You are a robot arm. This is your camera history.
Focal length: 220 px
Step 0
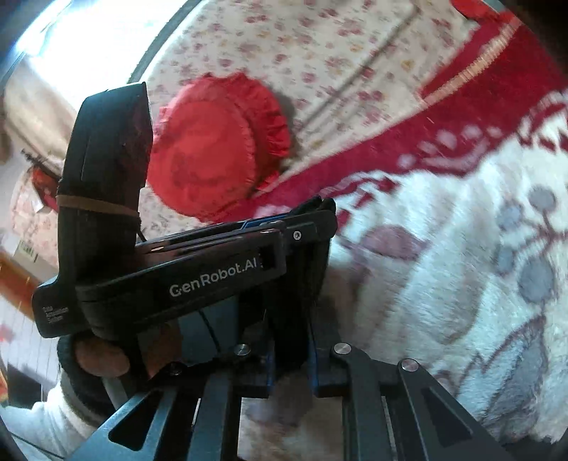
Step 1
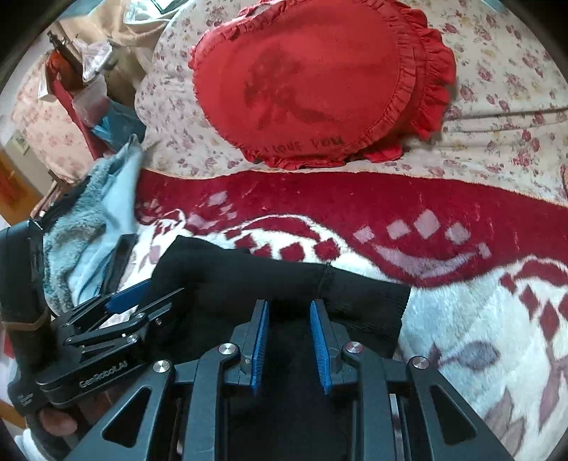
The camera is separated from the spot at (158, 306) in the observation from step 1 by 13.2 centimeters.
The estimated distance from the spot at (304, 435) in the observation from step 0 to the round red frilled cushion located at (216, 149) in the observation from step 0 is 46.5 centimeters.
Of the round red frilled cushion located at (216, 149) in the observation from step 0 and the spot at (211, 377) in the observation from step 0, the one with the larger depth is the round red frilled cushion located at (216, 149) in the observation from step 0.
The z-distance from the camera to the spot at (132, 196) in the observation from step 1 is 42.7 centimeters.
